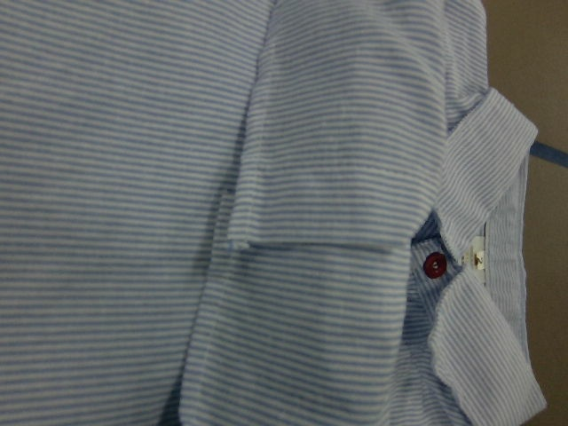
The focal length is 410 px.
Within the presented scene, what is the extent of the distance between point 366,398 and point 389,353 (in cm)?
1.5

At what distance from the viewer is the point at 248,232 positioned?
146mm

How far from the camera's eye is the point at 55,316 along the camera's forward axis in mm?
124

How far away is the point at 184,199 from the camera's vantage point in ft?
0.476

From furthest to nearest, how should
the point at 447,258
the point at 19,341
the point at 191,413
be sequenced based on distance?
the point at 447,258 > the point at 191,413 > the point at 19,341

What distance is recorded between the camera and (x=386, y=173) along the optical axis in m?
0.138

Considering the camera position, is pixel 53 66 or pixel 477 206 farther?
pixel 477 206

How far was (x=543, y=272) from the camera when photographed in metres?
0.257

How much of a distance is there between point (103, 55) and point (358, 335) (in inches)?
4.83

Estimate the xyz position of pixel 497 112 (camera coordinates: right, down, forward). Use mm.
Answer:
(114, -53, 220)

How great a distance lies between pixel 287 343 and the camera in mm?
135

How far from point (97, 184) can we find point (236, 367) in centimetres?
7.6

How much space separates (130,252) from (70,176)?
0.030 meters

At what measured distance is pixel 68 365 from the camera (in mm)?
124

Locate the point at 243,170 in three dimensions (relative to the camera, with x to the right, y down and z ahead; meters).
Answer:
(-0.015, -0.015, 0.152)

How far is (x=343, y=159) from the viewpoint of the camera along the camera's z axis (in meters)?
0.141

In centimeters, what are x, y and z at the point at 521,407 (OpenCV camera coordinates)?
(12.6, 10.4, 21.7)

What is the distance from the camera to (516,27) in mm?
251

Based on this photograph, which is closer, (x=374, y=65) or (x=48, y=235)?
(x=48, y=235)

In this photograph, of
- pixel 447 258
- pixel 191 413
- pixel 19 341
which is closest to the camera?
pixel 19 341

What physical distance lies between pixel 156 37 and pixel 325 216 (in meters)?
0.084

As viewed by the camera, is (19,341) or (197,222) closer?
(19,341)

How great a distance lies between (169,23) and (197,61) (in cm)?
1.5
